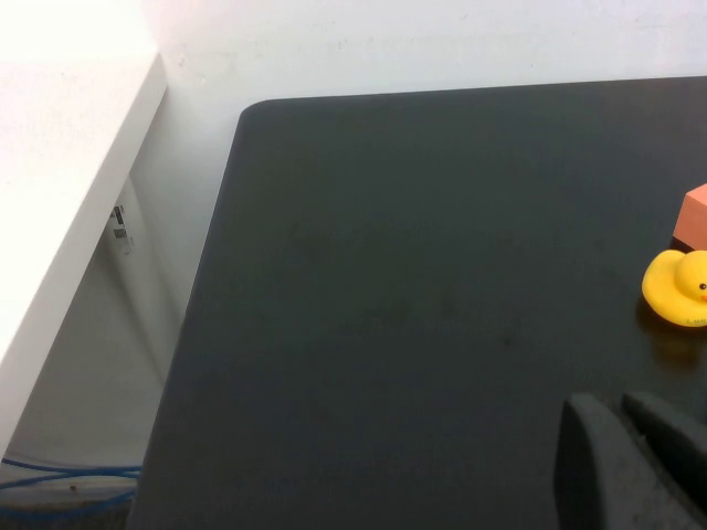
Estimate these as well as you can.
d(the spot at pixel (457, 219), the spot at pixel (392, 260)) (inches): 2.9
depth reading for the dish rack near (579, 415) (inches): Can't see any dish rack
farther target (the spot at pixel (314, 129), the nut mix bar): Not found
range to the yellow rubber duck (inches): 17.0
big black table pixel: (420, 287)
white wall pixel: (442, 45)
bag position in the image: No bag in this image
